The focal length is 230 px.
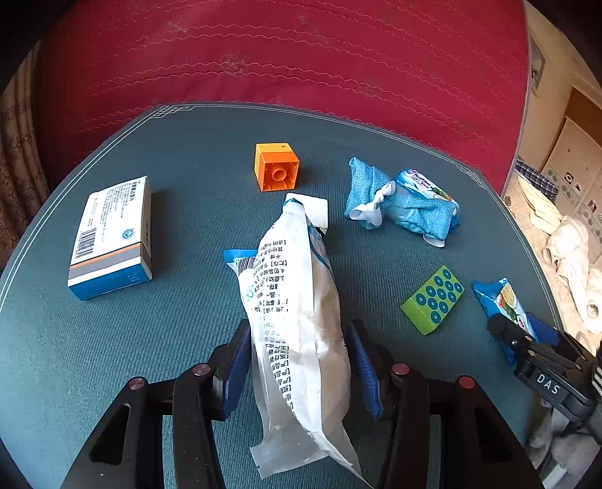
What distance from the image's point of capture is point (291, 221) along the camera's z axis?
11.2 centimetres

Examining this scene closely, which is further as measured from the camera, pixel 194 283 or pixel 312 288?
pixel 194 283

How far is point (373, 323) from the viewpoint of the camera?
147mm

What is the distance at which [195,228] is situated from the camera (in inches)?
6.45

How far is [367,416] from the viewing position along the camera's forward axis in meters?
0.11

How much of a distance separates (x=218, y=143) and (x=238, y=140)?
0.088ft

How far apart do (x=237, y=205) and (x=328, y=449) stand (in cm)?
18.1

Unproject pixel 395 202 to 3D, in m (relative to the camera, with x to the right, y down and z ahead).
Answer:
(0.080, -0.055, 0.185)

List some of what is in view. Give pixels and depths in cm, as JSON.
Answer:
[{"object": "white printed bag", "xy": [297, 320], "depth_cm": 9.2}, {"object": "orange block", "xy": [277, 167], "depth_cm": 18.8}, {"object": "medicine box", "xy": [113, 237], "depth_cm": 12.0}]

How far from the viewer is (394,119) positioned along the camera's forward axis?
455mm

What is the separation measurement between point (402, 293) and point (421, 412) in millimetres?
121

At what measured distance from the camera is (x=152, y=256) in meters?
0.14

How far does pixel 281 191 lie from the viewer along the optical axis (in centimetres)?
20.8

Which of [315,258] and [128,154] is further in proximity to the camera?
[128,154]

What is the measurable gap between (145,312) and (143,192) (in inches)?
3.85

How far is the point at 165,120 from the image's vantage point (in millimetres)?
280

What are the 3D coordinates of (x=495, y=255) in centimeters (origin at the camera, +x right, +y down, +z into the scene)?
(25.5, -1.3, 23.0)

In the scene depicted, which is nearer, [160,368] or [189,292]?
[160,368]
